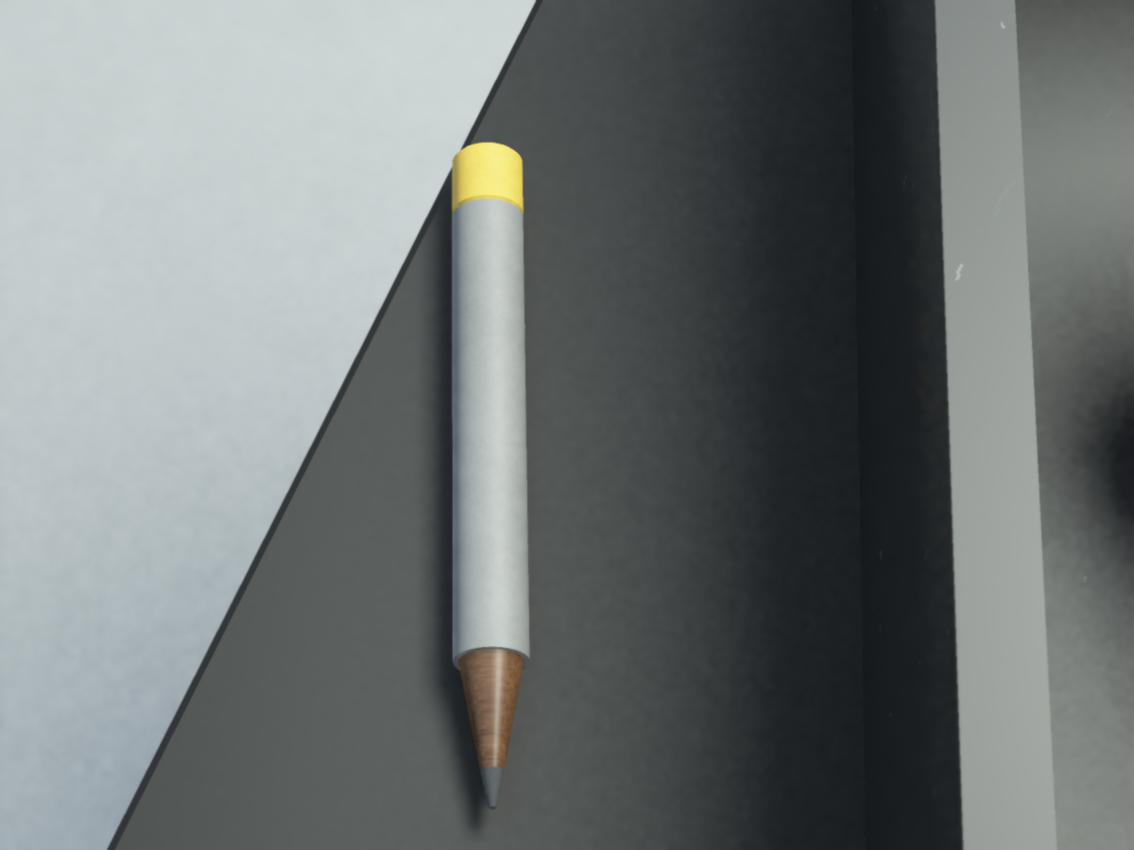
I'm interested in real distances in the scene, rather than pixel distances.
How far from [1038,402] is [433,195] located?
896mm

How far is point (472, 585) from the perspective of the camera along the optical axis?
552mm

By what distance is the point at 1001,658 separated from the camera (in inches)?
17.04

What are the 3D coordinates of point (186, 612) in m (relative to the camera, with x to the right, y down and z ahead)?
(-0.182, 0.090, 1.349)

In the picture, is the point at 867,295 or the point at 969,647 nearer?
the point at 969,647

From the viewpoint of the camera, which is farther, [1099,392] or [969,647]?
[1099,392]

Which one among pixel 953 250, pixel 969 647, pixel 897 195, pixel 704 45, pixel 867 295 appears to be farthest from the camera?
pixel 704 45

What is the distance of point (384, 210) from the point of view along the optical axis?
57.26 inches

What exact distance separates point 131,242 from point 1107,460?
0.93 meters

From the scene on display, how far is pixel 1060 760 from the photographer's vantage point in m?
0.55

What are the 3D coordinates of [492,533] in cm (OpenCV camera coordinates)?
(-1.5, 2.1, 55.7)

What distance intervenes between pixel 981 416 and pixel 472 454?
0.465 ft

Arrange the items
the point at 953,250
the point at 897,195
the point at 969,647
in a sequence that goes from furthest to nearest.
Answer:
the point at 897,195
the point at 953,250
the point at 969,647

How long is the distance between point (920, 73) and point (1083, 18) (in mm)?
139

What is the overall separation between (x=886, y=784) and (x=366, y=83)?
1.02 m

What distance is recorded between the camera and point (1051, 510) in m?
0.57

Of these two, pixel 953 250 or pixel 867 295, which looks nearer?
pixel 953 250

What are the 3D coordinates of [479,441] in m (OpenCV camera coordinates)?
(-0.018, 0.003, 0.566)

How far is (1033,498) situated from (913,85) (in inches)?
4.02

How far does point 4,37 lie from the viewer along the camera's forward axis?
1499mm

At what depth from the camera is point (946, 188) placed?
0.47 metres

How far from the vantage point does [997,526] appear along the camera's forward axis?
44.3 cm

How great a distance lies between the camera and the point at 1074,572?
569mm
